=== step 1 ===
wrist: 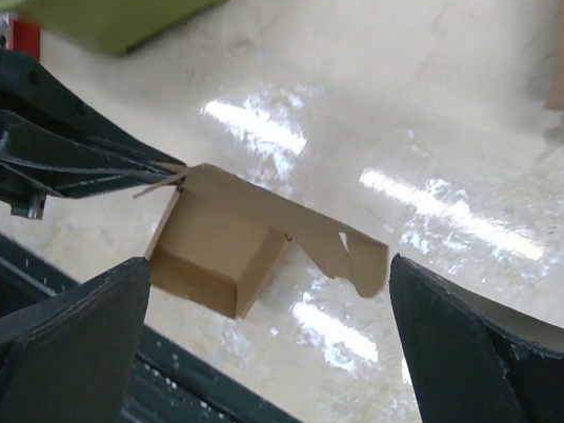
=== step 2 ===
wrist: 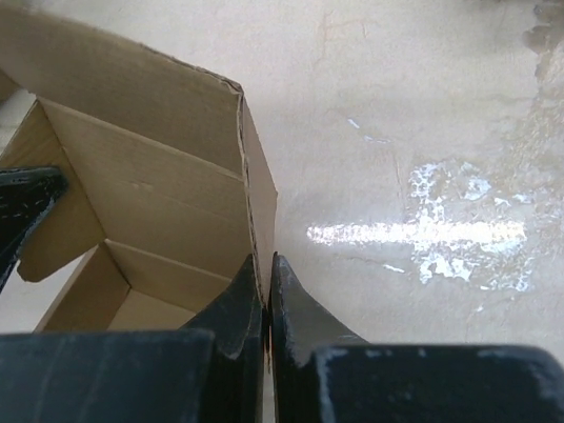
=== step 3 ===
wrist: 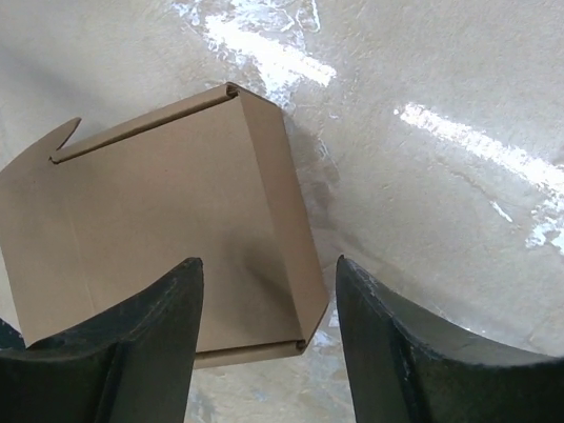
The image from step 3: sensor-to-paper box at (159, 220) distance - 18.1 cm
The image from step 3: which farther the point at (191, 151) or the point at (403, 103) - the point at (403, 103)
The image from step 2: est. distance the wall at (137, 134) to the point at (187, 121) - 3.0 cm
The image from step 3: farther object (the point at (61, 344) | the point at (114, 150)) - the point at (114, 150)
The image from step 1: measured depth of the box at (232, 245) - 44.7 cm
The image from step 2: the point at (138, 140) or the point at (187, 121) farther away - the point at (138, 140)
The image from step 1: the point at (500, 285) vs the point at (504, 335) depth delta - 32.3 cm
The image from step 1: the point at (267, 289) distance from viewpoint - 45.6 cm
